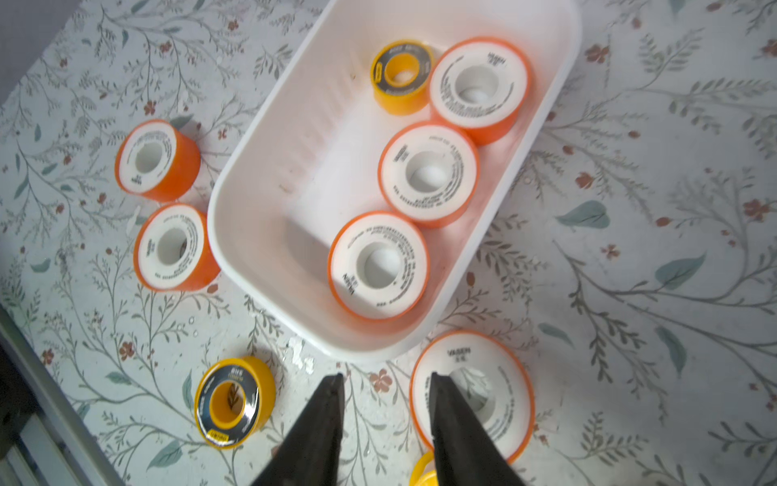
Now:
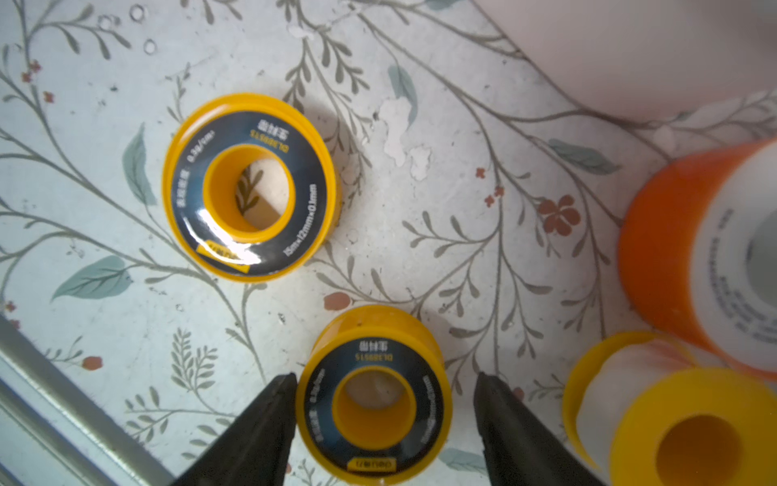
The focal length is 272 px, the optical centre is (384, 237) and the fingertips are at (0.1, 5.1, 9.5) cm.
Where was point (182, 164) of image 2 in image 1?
[202, 394]
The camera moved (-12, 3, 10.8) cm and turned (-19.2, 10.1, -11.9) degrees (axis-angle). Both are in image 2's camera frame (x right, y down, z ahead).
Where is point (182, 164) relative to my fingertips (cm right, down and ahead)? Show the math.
Same point in image 1: (202, 394)
Lens distortion: small, but non-square pixels can throw off triangulation
Depth by eye ≈ 8.6 cm
Right of the camera = (x - centre x) × depth / focal length = (182 - 384) × 8.6 / 272 = -6.4 cm
Down from the camera = (y - centre y) × depth / focal length = (164 - 237) × 8.6 / 272 = -2.3 cm
From the fingertips = (right, down, depth) - fingertips = (-6.4, -2.3, 8.6) - (0.1, 5.1, 9.5) = (-6.5, -7.4, -0.9) cm
Between the fingers? no
